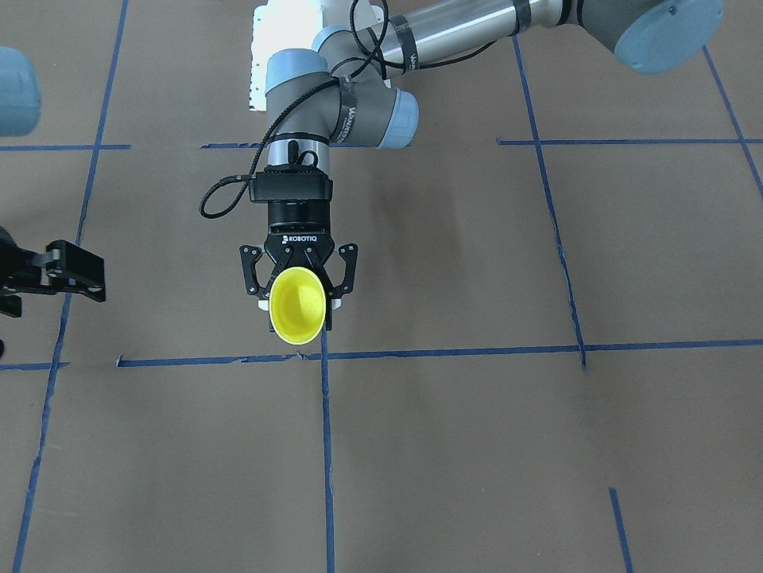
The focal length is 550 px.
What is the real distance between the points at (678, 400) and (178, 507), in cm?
74.2
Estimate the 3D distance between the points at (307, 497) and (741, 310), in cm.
74.7
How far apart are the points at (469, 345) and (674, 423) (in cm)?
32.0
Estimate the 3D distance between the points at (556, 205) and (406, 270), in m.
0.304
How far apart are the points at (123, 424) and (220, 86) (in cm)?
63.8
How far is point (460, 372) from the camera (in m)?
0.837
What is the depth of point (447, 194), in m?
0.966
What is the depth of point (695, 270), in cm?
92.5
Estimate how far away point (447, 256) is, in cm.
91.6
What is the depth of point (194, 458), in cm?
76.3
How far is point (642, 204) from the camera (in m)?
0.971
